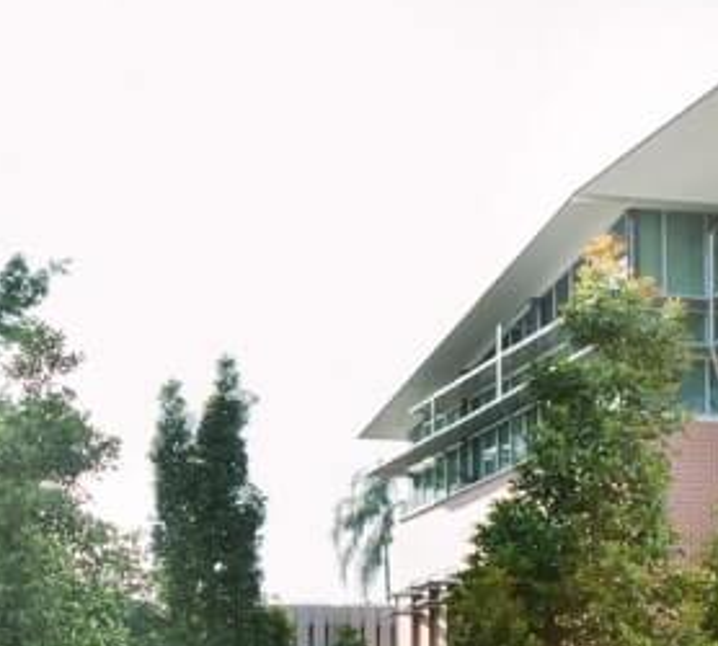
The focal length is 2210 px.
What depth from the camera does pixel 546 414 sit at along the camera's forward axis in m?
13.7

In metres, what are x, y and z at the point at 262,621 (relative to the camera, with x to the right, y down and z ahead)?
(-1.43, 4.40, 32.40)

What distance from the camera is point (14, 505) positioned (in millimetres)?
12794

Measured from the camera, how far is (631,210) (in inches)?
1735

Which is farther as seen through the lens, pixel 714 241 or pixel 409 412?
pixel 409 412

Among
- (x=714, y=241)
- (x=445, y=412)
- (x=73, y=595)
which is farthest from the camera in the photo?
(x=445, y=412)

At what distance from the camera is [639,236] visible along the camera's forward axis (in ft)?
145

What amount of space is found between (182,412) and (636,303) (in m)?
19.3

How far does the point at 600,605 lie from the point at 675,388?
1576mm

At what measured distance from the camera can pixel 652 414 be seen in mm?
13714

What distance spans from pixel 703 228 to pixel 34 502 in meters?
33.0

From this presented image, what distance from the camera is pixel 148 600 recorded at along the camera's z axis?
32.2 metres

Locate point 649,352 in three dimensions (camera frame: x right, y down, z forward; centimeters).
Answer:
(180, 19, 1379)

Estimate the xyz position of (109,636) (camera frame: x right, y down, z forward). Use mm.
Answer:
(-1458, 1837, 12823)

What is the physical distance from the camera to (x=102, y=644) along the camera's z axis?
12.7 metres

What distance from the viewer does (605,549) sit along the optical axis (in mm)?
13298

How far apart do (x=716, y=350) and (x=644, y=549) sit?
30496 mm

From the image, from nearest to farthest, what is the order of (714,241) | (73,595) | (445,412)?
(73,595), (714,241), (445,412)

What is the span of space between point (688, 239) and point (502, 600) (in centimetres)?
3213

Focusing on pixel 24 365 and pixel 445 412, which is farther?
pixel 445 412

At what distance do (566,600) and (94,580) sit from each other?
9.33 feet

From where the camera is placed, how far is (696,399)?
43.3 m
